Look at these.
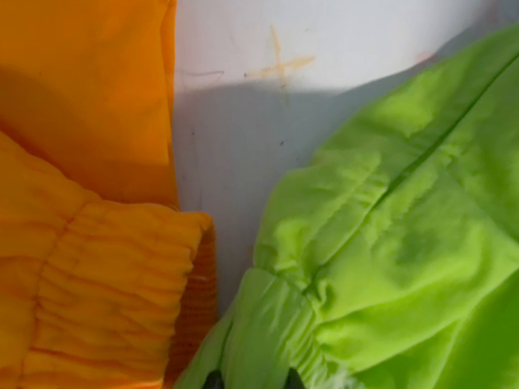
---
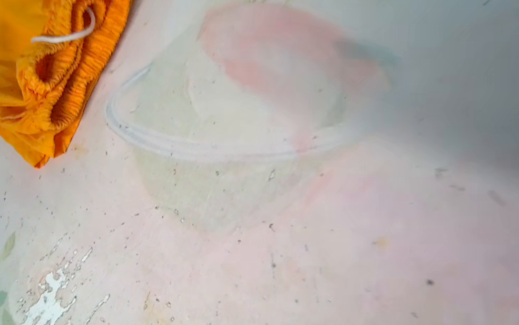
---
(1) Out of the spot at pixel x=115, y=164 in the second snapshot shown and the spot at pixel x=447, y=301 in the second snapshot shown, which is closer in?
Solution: spot at pixel x=447, y=301 in the second snapshot shown
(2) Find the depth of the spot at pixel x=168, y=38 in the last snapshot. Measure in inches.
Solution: 13.4
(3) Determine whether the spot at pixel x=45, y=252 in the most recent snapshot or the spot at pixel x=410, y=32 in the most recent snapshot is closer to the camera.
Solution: spot at pixel x=410, y=32 in the most recent snapshot
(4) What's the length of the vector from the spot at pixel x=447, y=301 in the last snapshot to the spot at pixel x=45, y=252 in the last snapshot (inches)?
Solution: 13.4
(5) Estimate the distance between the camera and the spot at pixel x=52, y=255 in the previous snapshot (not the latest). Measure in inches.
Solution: 3.8
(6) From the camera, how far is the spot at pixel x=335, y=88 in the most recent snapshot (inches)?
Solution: 10.8
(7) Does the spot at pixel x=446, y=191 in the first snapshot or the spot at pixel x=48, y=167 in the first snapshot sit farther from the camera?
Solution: spot at pixel x=446, y=191 in the first snapshot
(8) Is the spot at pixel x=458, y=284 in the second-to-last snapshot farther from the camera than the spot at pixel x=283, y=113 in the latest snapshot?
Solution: nope
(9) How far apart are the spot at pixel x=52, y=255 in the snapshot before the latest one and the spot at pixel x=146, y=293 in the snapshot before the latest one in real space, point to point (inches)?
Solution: 1.1
